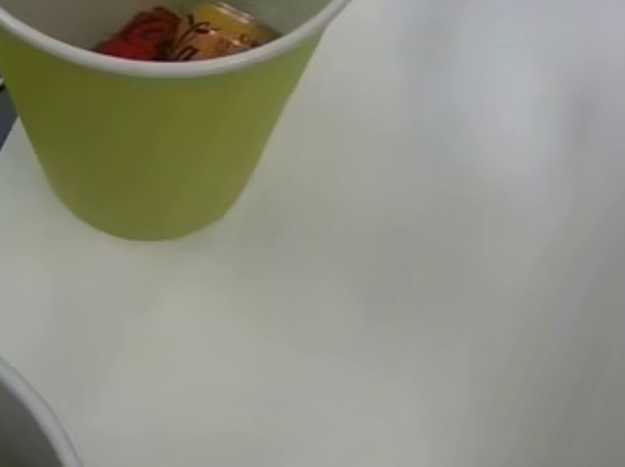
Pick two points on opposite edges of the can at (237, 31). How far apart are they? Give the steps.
Actual span ≈ 6.4 cm
Edge pixels: (179, 31), (274, 31)
Span in pixels = 274 - 179 = 95 px
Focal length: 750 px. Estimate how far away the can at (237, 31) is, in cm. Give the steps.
Distance = focal length * actual span / span in pixels = 750 * 6.4 / 95 = 50.5 cm
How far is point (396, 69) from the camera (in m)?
0.61
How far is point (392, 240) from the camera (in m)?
0.56
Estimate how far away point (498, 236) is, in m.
0.58
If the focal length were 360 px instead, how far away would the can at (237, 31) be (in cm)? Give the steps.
Distance = focal length * actual span / span in pixels = 360 * 6.4 / 95 = 24.3 cm
